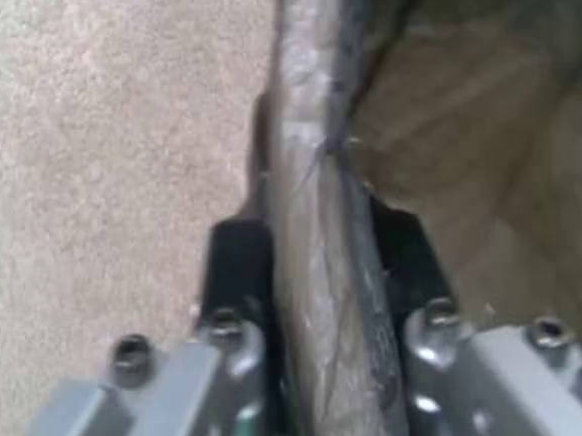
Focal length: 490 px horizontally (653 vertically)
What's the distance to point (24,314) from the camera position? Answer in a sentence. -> I'd say 0.293 meters.
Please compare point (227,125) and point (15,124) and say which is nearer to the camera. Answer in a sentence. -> Point (15,124) is in front.
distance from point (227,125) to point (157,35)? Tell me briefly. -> roughly 0.076 meters
